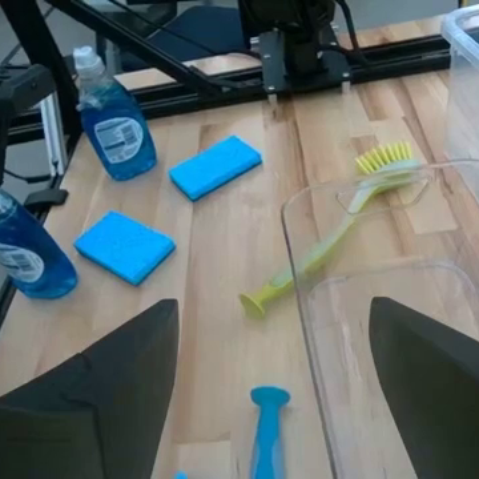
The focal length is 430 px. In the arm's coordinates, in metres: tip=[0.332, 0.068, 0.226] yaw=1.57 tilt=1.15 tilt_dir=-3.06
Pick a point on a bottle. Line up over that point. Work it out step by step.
Bottle: at (8, 230)
Spot straight below the gripper: below the image
Gap right in the image ≈ -0.247 m
Gap up in the image ≈ 0.216 m
Image right, in the arm's axes = (cos(yaw), sin(yaw)) = (cos(1.57), sin(1.57)) = (0.001, 1.000)
Image up, in the arm's axes = (-sin(yaw), cos(yaw)) = (-1.000, 0.001)
Move = gap right · image right + gap up · image up = -0.247 · (0.001, 1.000) + 0.216 · (-1.000, 0.001) = (-0.216, -0.247) m
Target = tip + move = (0.332, 0.068) + (-0.216, -0.247) = (0.116, -0.179) m
Distance to move = √((-0.216)² + (-0.247)²) = 0.328 m
Lined up to begin with (within 0.02 m)? 0.328 ≥ 0.02, so no
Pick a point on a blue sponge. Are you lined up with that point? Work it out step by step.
Blue sponge: at (121, 244)
Spot straight below the gripper: below the image
Gap right in the image ≈ -0.182 m
Gap up in the image ≈ 0.267 m
Image right, in the arm's axes = (cos(yaw), sin(yaw)) = (cos(1.57), sin(1.57)) = (0.001, 1.000)
Image up, in the arm's axes = (-sin(yaw), cos(yaw)) = (-1.000, 0.001)
Move = gap right · image right + gap up · image up = -0.182 · (0.001, 1.000) + 0.267 · (-1.000, 0.001) = (-0.267, -0.182) m
Target = tip + move = (0.332, 0.068) + (-0.267, -0.182) = (0.065, -0.114) m
Distance to move = √((-0.267)² + (-0.182)²) = 0.323 m
Lined up (within 0.02 m)? 0.323 ≥ 0.02, so no
